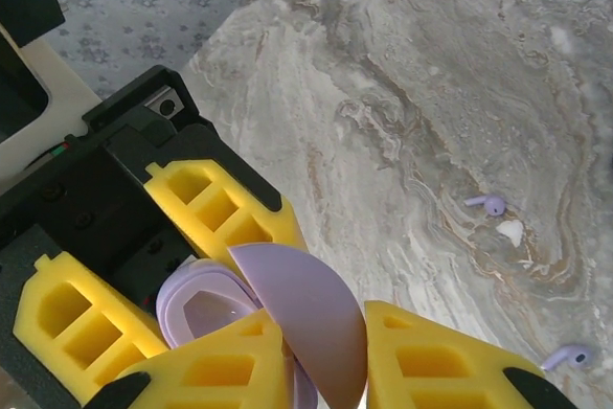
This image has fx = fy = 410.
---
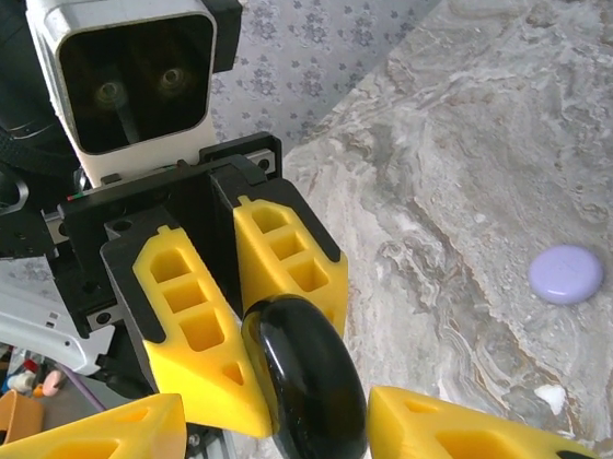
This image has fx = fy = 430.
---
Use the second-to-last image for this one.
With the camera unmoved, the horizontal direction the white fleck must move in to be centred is left.
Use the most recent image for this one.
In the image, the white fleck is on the right.
